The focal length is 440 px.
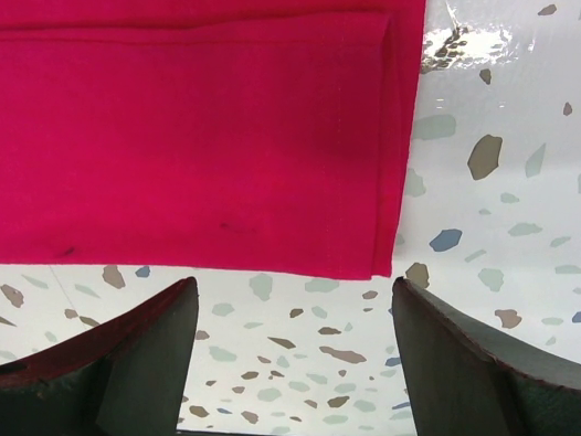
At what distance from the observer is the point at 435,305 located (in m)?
0.112

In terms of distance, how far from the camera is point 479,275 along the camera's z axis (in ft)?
0.710

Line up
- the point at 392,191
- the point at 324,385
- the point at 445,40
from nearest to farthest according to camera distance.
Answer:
1. the point at 445,40
2. the point at 392,191
3. the point at 324,385

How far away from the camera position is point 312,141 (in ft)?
0.569

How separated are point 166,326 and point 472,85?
131 millimetres

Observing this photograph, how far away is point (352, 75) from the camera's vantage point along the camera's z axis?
0.514ft

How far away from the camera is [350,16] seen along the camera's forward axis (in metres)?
0.144

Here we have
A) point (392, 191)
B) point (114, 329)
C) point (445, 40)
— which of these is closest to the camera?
point (114, 329)

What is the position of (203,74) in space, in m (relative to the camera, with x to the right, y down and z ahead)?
(-0.032, -0.052, 0.161)

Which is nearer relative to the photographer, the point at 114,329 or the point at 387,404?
the point at 114,329

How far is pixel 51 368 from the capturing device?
2.86 inches

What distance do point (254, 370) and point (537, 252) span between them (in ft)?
0.616

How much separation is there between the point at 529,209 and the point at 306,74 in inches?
4.50

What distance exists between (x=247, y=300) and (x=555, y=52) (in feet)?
0.597

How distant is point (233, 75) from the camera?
0.160m

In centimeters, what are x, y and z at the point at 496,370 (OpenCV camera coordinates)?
(3.5, 2.6, 7.1)

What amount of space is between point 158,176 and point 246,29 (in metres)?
0.074

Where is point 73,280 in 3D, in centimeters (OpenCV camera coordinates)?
(-12.3, 3.6, 24.6)

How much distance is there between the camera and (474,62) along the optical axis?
0.497ft

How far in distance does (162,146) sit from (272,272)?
0.086 metres

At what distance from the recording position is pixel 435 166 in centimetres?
17.9

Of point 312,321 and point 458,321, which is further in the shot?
point 312,321

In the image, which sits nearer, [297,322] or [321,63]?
[321,63]
